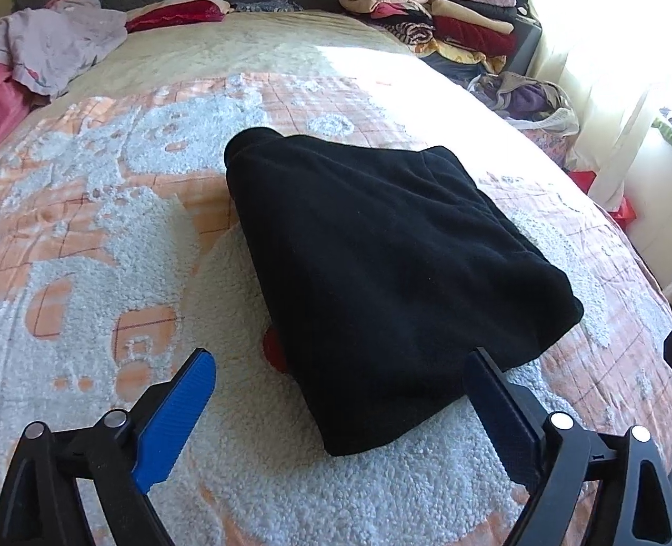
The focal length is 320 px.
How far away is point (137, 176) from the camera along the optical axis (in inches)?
10.84

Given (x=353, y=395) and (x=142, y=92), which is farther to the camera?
(x=142, y=92)

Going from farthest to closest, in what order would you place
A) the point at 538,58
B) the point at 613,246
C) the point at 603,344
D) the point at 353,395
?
the point at 538,58
the point at 613,246
the point at 603,344
the point at 353,395

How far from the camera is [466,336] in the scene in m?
0.158

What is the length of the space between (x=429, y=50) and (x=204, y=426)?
5.406 ft

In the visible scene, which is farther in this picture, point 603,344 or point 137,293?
point 603,344

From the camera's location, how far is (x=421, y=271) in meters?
0.175

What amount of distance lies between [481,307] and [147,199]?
0.929ft

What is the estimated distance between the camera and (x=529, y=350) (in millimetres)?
170

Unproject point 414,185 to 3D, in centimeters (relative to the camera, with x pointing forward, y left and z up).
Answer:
(23.5, -6.0, 6.6)

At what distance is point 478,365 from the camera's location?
0.095m

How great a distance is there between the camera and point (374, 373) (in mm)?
139

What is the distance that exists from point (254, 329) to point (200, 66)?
0.617 m

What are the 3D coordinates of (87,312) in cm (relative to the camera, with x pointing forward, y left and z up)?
(18.1, 17.7, -2.9)

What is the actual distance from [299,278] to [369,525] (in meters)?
0.137

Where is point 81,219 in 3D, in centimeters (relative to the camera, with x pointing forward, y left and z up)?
(22.9, 23.5, 4.8)

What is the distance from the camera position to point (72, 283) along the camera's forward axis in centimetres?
19.0

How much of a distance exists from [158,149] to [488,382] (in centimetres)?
37.7

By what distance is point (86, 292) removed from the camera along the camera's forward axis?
0.189 m

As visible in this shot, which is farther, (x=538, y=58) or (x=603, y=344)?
(x=538, y=58)

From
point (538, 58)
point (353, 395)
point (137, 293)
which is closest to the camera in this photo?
point (353, 395)

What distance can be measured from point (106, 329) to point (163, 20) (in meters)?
1.418

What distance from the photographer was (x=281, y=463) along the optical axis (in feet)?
0.480
